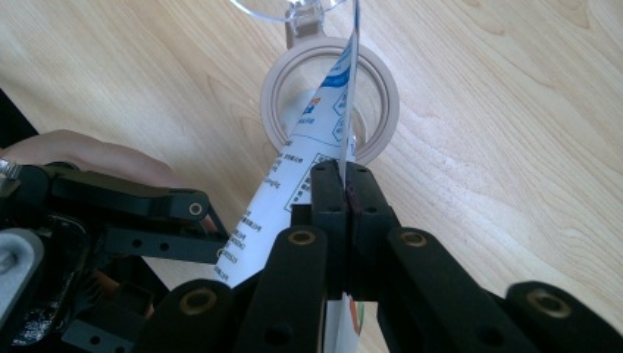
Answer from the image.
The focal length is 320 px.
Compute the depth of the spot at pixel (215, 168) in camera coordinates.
~10.6 in
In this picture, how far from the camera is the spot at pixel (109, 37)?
~10.7 in
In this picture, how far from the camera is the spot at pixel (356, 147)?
~7.2 in
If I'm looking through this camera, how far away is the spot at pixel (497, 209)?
~10.7 in
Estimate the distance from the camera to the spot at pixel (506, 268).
~10.6 in
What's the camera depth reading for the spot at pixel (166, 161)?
~10.5 in
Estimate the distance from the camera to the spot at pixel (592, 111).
~10.9 in
